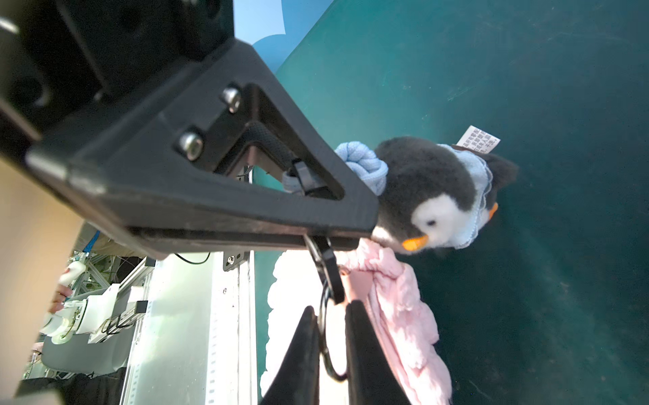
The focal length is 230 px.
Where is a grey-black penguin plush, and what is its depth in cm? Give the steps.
Position in the image: (438, 203)
Edges: (427, 247), (449, 146)
Size in the image = √((449 − 427)² + (247 − 146)²) = 103 px
Physical size ≈ 4.8 cm
Distance = focal length × physical size / size in the image = 230 × 4.8 / 103 = 10.7 cm
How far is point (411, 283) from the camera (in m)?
0.131
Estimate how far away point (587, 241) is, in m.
0.139
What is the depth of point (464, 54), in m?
0.225
